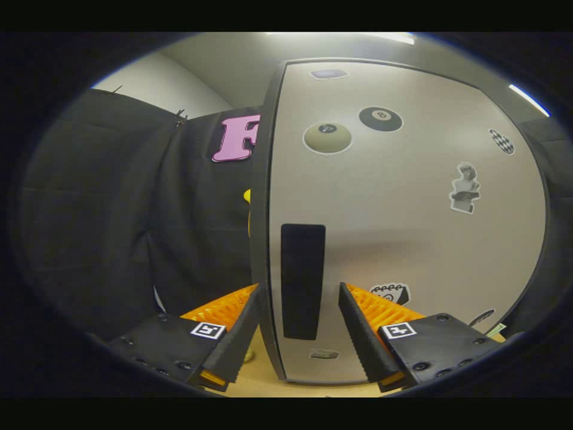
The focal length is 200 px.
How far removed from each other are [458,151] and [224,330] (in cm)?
26.2

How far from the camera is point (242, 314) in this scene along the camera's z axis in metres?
0.101

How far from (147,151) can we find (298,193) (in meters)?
0.944

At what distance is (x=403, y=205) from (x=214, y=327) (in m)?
0.170

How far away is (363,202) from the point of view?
0.487 ft

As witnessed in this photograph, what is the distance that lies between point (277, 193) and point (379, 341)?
5.60 inches

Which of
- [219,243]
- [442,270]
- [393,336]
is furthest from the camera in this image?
[219,243]

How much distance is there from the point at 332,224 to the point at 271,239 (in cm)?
5.3

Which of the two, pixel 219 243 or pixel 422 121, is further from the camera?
pixel 219 243

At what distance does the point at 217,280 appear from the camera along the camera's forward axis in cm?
51.0

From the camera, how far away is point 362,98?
158 millimetres

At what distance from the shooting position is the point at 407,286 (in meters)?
0.135

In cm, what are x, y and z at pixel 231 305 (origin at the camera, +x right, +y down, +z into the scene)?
(-3.9, 6.9, 11.3)

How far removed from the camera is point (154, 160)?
0.716m

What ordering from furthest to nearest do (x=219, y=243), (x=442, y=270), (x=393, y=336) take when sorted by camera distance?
1. (x=219, y=243)
2. (x=442, y=270)
3. (x=393, y=336)

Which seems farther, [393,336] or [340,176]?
[340,176]

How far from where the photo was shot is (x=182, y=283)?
54.9cm

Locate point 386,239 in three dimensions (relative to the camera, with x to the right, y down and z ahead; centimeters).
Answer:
(8.3, 2.3, 14.3)

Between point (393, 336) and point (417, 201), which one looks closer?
point (393, 336)

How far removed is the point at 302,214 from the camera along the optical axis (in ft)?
0.512

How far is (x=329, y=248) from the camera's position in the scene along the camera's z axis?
5.94 inches

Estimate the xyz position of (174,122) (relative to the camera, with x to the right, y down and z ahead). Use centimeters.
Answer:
(-62.7, -57.3, 80.2)

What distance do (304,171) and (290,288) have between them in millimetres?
115
